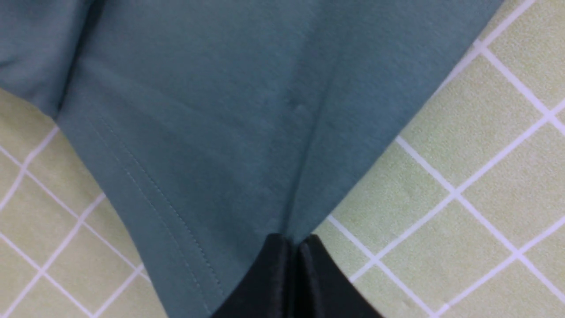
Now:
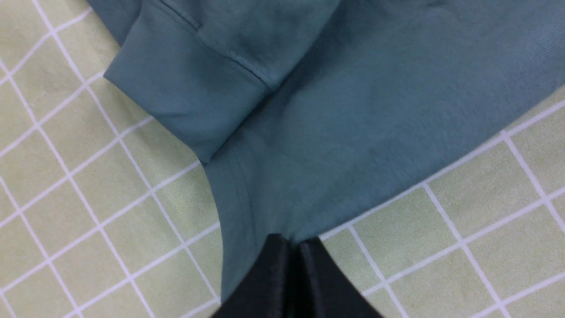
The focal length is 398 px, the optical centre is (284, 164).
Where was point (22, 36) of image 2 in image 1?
out of view
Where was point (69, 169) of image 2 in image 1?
out of view
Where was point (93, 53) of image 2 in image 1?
out of view
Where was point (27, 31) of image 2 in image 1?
out of view
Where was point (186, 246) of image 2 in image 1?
[83, 221]
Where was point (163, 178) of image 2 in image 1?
[29, 150]
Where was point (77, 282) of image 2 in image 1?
out of view
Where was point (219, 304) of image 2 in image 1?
[142, 275]
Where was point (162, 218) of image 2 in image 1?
[47, 196]
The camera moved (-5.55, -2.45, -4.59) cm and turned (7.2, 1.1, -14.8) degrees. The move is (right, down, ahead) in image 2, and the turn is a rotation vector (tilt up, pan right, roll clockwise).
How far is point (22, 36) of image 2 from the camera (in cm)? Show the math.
Match in image 1: out of view, so can't triangulate
Depth ≈ 26.2 cm
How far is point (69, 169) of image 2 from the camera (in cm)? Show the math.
Match in image 1: out of view, so can't triangulate
Depth ≈ 26.4 cm
